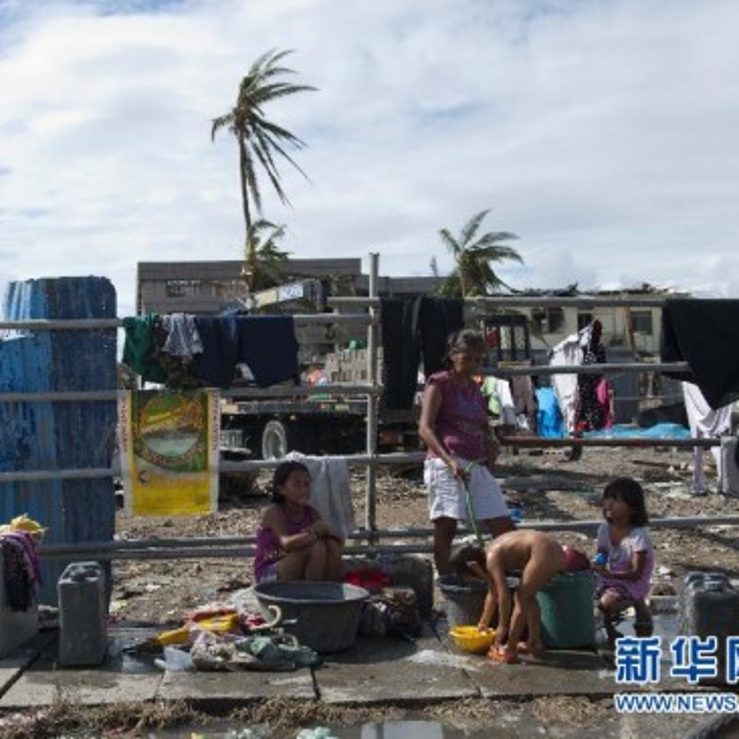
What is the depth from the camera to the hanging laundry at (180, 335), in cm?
725.8
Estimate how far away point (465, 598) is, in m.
6.426
